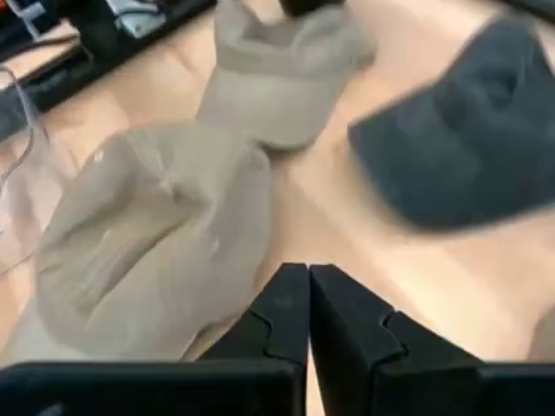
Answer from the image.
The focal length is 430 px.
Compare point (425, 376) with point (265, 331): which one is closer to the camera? point (425, 376)
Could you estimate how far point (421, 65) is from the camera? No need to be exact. approx. 44cm
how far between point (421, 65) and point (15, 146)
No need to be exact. approx. 49cm
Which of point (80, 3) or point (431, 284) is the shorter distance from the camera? point (431, 284)
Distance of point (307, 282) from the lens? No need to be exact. approx. 9cm
